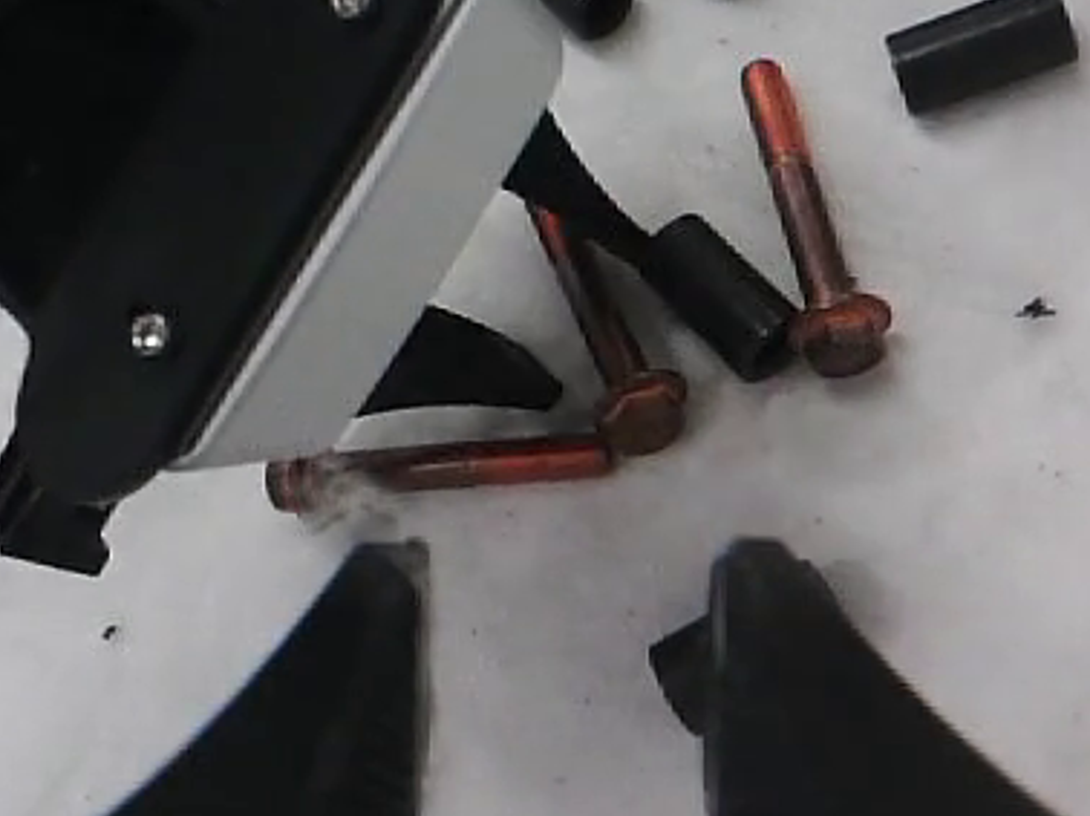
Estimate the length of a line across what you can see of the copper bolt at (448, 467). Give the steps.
True size: about 7.5 cm
Edge pixels: (269, 490), (610, 448)
Apparent size = sqrt((610 - 269)^2 + (490 - 448)^2) = 344 px
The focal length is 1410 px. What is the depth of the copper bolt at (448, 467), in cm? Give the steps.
Distance from the camera = focal length * true size / apparent size = 1410 * 7.5 / 344 = 30.7 cm
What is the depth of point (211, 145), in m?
0.159
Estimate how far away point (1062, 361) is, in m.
0.268
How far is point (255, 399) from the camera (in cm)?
15.5
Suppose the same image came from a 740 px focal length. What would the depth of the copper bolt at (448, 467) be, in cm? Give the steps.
Distance from the camera = focal length * true size / apparent size = 740 * 7.5 / 344 = 16.1 cm
